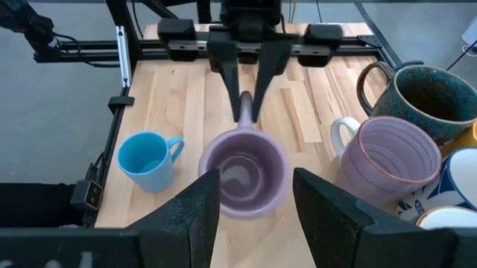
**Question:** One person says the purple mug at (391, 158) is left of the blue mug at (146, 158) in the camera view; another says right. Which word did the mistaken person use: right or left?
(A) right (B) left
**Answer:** (B) left

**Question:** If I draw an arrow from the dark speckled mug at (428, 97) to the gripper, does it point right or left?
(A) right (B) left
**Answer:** (B) left

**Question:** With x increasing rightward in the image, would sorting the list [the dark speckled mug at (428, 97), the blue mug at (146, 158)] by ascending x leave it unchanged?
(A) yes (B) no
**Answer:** (B) no

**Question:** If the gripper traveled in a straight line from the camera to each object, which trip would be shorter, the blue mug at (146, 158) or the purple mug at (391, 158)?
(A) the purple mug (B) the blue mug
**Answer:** (A) the purple mug

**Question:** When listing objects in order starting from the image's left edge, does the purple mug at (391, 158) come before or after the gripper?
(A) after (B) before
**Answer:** (A) after

